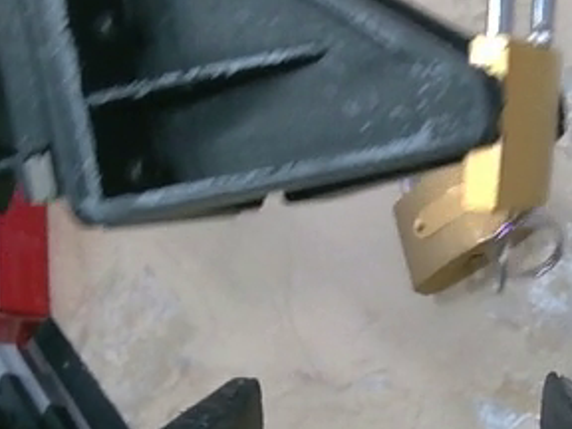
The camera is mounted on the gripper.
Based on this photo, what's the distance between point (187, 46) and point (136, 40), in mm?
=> The distance is about 13 millimeters.
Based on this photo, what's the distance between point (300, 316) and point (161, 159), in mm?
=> The distance is about 233 millimeters.
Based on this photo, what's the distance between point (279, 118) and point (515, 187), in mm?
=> The distance is about 47 millimeters.
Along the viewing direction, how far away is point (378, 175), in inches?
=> Point (378, 175) sits about 5.9 inches away.
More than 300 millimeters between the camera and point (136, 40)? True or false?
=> false
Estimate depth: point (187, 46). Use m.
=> I'd say 0.166 meters.
